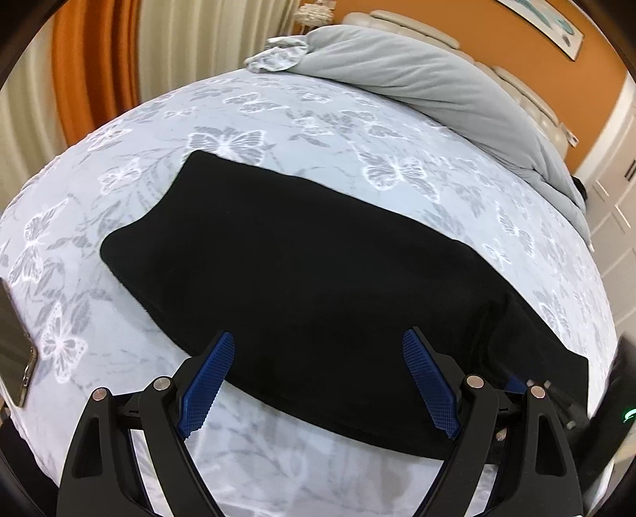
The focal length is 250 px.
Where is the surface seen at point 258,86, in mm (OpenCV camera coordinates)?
(-155, -459, 487)

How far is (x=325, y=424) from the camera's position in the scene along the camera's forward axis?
0.144 metres

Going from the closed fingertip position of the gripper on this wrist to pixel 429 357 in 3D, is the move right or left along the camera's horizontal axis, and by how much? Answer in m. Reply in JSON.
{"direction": "right", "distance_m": 0.044}

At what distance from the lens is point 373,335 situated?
0.183 meters

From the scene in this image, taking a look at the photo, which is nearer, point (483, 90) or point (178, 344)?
point (178, 344)

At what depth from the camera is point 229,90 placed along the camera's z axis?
0.441 meters

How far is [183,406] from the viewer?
60 millimetres

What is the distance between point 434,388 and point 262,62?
2.824 feet

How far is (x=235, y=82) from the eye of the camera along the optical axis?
0.484 meters

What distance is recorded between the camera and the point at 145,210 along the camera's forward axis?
20.8 cm

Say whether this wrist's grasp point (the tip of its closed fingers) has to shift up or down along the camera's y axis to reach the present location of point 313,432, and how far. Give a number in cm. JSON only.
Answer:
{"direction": "down", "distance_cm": 7.9}

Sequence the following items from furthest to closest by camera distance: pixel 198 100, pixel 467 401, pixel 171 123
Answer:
pixel 198 100
pixel 171 123
pixel 467 401

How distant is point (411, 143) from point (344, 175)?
264 mm

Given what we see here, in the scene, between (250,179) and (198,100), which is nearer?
(250,179)

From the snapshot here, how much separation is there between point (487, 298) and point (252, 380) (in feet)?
0.813

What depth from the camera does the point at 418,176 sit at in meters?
0.372

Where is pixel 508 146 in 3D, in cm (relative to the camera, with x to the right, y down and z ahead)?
(66.2, -42.2, 59.7)

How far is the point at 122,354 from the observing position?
0.134 meters

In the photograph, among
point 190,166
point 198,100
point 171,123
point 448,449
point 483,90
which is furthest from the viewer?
point 483,90

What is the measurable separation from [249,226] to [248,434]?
16.6 centimetres

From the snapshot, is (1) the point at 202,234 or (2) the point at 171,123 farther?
(2) the point at 171,123

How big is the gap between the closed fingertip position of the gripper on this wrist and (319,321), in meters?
0.048

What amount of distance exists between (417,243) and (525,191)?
74.3cm

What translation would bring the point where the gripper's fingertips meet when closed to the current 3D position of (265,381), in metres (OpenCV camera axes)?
(-0.036, 0.042, 0.019)

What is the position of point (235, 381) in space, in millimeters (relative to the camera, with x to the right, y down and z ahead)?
(-56, 77, 147)

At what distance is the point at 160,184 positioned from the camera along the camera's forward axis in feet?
0.763

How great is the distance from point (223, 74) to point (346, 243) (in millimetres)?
704
